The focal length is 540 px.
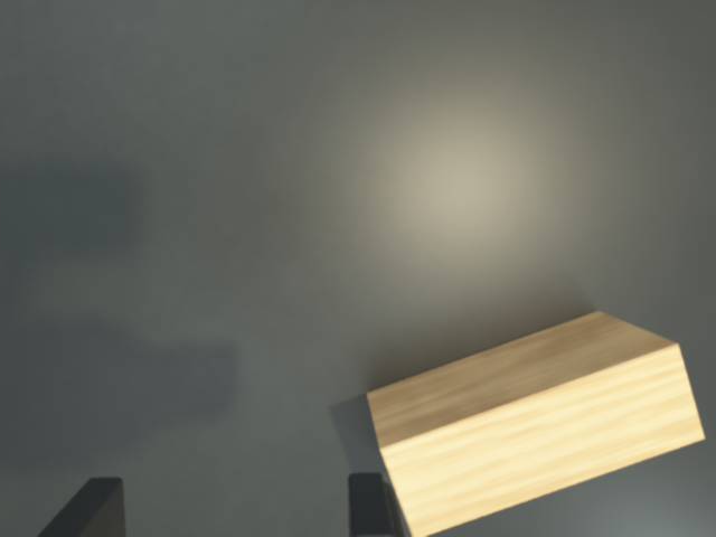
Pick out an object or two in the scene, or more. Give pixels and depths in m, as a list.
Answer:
- block (531, 418): 0.211 m

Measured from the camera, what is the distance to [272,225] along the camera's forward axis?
0.255 m

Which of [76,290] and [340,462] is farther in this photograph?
[340,462]

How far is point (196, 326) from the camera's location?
259mm

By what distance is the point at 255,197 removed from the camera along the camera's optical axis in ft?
0.828

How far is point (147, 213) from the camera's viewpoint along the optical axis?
25.0 cm

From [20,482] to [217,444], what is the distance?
0.101 m

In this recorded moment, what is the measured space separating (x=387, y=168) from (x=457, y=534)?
19.1 centimetres

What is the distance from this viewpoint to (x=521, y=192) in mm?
261

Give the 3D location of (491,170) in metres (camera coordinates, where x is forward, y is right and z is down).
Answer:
(0.259, 0.063, -0.047)

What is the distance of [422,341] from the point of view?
267mm

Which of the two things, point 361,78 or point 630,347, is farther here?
point 361,78

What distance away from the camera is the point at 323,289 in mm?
261

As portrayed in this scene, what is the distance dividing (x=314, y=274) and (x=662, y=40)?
0.638ft

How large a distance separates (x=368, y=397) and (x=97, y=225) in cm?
15.3

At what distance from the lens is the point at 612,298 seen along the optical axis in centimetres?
27.1

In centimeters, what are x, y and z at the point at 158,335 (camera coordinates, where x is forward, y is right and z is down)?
(25.8, -9.8, 3.2)
